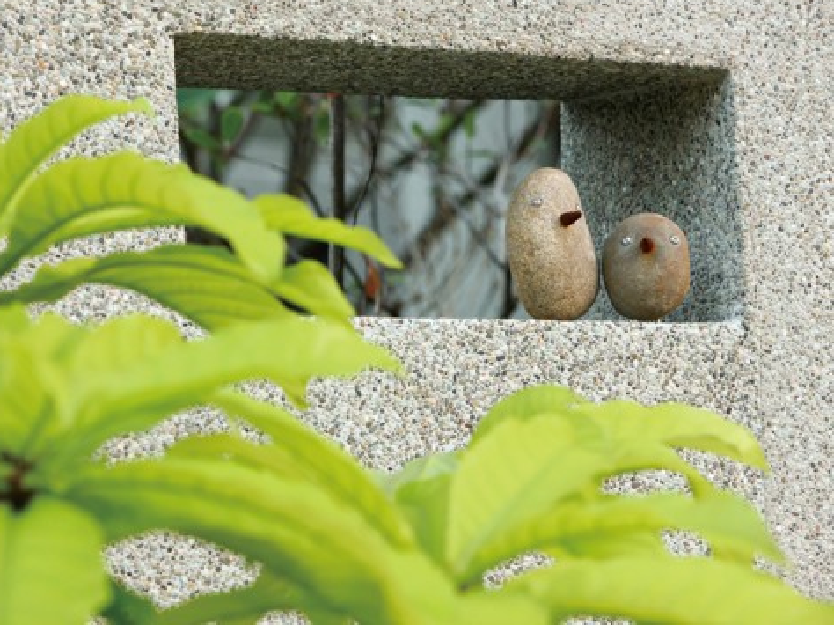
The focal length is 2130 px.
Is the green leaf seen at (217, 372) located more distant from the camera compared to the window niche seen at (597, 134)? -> no
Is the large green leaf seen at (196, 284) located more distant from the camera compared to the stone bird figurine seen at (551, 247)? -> no
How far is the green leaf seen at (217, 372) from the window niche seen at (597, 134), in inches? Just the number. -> 50.6
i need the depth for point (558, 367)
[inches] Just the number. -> 78.6
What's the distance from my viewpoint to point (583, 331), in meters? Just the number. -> 2.010
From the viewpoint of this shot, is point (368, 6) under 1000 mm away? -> no
